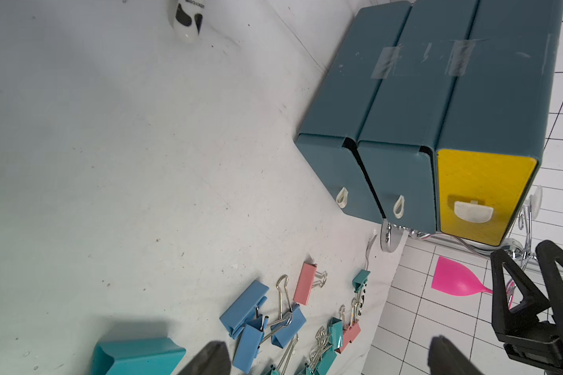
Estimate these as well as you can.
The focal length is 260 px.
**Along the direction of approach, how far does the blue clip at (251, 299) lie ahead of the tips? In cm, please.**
14.0 cm

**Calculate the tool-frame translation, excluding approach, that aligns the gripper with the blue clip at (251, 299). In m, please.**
Left: 0.072 m and down: 0.123 m

